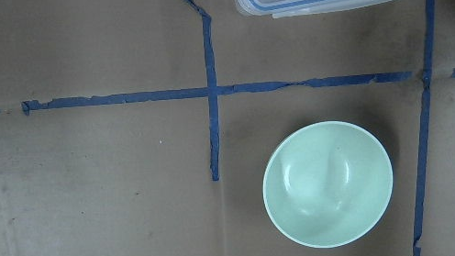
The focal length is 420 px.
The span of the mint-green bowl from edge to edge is 0.133 meters.
